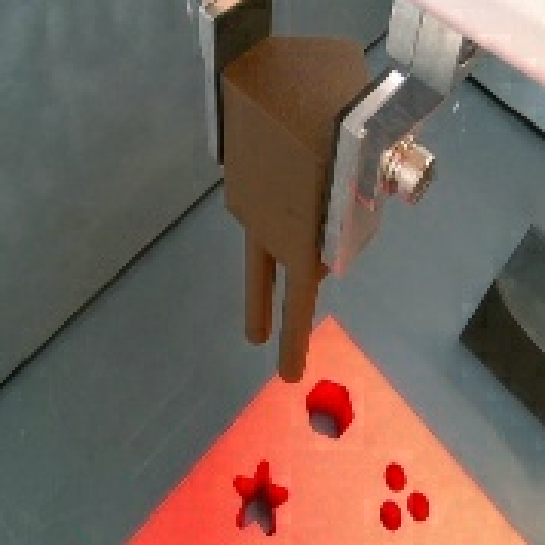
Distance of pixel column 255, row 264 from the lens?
Maybe 183 millimetres.
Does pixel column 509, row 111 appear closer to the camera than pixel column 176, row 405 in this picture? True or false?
False.
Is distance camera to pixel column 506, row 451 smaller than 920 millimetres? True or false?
True.
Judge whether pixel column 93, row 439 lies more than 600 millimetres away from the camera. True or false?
False.
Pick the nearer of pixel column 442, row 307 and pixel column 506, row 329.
Closer: pixel column 506, row 329
